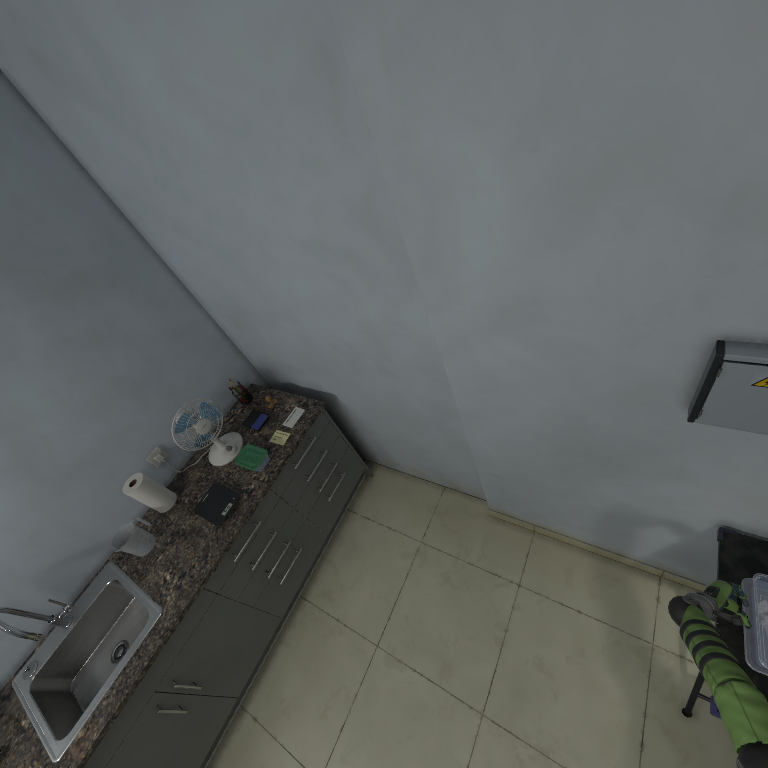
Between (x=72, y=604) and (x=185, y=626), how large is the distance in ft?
1.840

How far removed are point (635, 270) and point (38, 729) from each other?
2499 mm

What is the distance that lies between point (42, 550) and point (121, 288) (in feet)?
3.961

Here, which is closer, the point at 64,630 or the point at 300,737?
the point at 64,630

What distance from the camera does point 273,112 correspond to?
96.3cm

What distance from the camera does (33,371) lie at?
1532 mm

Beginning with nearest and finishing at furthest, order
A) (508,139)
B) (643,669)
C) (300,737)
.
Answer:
(508,139) < (643,669) < (300,737)

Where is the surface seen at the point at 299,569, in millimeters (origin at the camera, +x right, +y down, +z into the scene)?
(-497, 1091, 2225)

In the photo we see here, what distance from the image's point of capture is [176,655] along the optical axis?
1.628 m

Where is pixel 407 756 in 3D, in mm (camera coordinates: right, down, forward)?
(108, 1712, 1739)

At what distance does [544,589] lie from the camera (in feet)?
6.480

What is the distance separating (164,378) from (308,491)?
98.1 cm

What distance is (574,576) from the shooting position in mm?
1968

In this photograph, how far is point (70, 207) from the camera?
154.2 cm

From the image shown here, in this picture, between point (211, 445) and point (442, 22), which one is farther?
point (211, 445)

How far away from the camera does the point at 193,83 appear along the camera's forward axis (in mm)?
1005

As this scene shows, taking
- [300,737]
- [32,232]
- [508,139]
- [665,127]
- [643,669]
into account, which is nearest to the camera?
[665,127]

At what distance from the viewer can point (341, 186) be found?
1042mm

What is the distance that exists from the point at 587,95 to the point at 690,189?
0.766 feet

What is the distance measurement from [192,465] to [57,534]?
0.613m

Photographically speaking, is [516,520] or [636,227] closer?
[636,227]

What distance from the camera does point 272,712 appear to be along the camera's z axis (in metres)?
2.022

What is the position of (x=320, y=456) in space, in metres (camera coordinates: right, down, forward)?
(-0.371, 0.424, 2.211)
